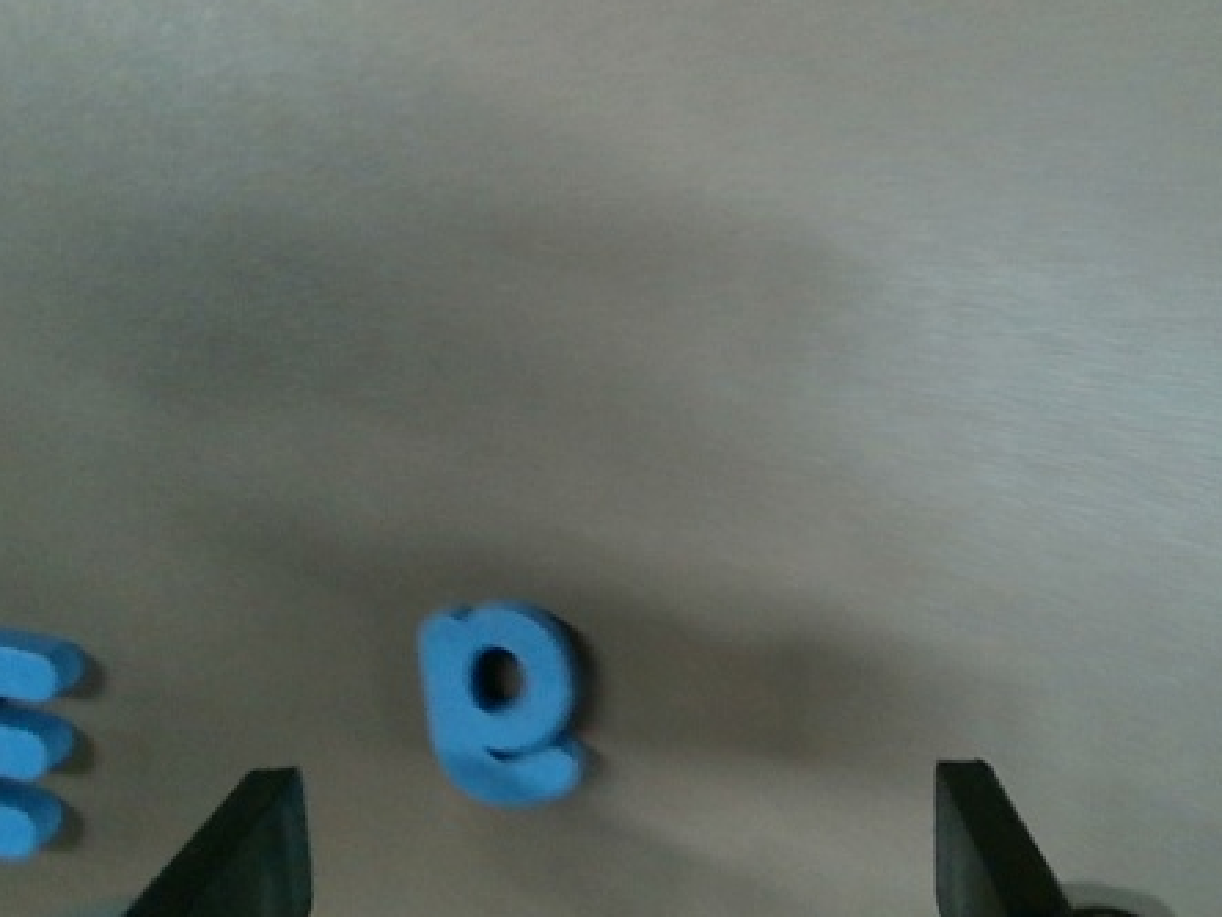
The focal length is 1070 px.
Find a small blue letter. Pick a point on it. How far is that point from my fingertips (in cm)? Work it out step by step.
Where the fingertips would meet: at (623, 780), depth ~ 16.4 cm
Small blue letter: at (507, 747), depth ~ 17.6 cm
Forward = object depth - fingertip depth = 17.6 - 16.4 = 1.2 cm
Right of the fingertips ~ -2.0 cm
Down from the fingertips ~ -0.1 cm
Straight-line distance = sqrt(forward**2 + right**2 + down**2) = sqrt(1.2**2 + (-2.0)**2 + (-0.1)**2) = 2.3 cm
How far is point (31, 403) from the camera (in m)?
0.180
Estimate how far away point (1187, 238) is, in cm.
17.5
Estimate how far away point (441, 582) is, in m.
0.181
